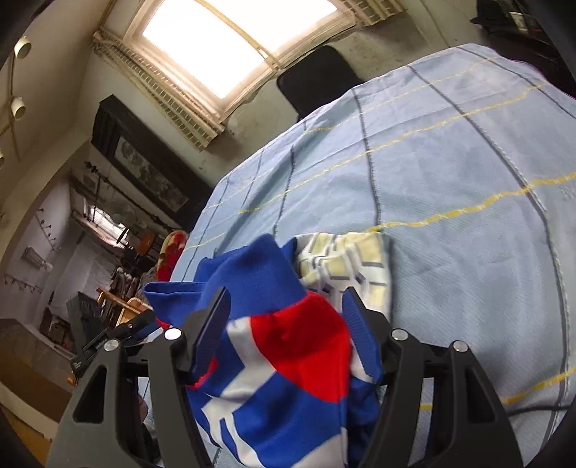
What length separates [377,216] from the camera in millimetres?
219

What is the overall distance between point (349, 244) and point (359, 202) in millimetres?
79

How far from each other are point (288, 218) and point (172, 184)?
5.540ft

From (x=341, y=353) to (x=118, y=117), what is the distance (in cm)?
199.5

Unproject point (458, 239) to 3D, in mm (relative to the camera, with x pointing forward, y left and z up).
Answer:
(140, -140, -3)

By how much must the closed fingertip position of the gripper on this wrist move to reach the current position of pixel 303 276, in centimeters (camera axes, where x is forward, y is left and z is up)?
(9.3, -1.7, -0.4)

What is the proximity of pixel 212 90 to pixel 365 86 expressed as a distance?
1286mm

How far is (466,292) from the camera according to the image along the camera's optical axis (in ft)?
0.375

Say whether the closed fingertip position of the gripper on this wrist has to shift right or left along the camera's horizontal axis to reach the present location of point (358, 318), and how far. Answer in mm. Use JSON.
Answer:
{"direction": "right", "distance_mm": 31}

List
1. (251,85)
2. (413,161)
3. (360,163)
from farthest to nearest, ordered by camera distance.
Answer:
1. (251,85)
2. (360,163)
3. (413,161)

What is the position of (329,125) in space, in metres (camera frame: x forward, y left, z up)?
(0.430, -0.095, 0.238)

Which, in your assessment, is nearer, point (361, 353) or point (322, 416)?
point (361, 353)

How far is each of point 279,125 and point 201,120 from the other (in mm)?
508

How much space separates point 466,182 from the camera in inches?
6.13

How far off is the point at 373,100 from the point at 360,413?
0.496 meters

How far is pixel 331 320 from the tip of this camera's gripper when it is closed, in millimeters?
43

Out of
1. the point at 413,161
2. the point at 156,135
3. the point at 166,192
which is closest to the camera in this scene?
the point at 413,161

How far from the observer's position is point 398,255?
0.578ft

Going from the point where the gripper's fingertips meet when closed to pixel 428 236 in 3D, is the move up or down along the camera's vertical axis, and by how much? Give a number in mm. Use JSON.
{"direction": "up", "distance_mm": 36}

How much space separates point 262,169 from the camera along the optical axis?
0.564 meters

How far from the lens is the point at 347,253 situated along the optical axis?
0.185m

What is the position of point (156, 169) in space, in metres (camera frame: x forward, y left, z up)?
(1.555, 1.067, 0.553)

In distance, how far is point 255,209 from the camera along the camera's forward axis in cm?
43.6

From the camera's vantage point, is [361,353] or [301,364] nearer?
[361,353]

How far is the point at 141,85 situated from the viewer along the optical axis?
1006 millimetres

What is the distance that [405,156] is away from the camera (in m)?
0.235
